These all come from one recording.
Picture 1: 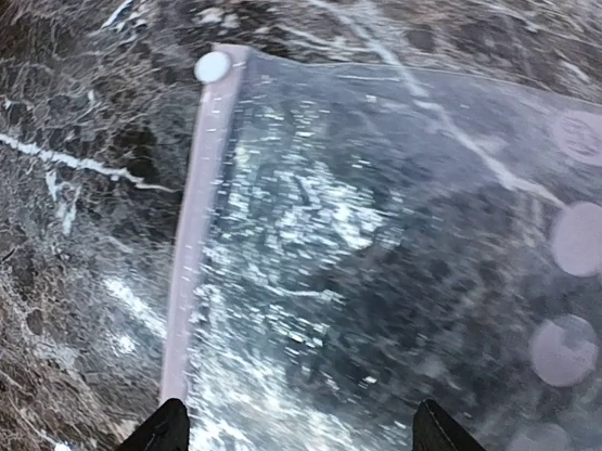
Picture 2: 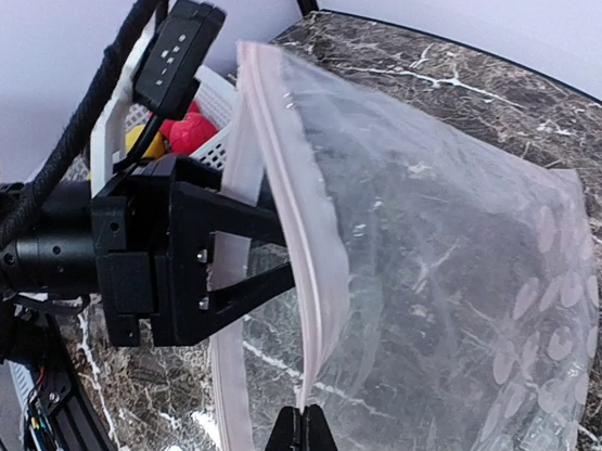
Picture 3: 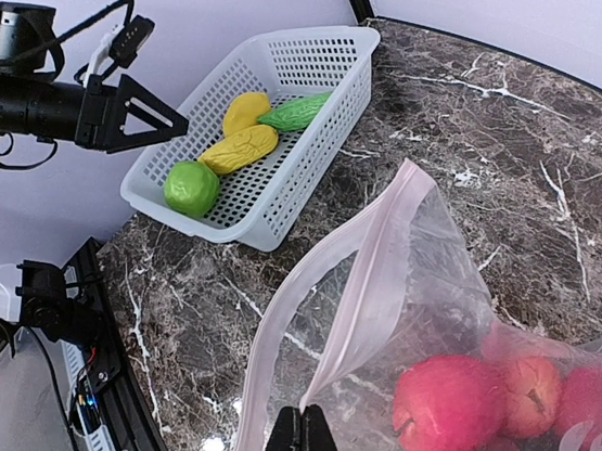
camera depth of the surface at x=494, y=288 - 314 millimetres.
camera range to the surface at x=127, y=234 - 587 millimetres.
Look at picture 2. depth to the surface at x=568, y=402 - 226 millimetres.
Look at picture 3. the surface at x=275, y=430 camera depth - 78 millimetres.
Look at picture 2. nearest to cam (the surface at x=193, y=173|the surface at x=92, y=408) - The surface at x=193, y=173.
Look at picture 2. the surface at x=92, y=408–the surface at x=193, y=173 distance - 350 millimetres.
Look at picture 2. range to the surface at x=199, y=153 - 351 millimetres.
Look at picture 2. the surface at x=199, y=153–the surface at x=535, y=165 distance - 348 millimetres.
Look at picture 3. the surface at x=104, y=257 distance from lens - 582 millimetres.
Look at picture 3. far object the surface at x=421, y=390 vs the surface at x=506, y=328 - The surface at x=506, y=328.
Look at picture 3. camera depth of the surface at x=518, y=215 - 341 millimetres.
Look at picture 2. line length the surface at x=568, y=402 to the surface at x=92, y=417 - 490 millimetres.
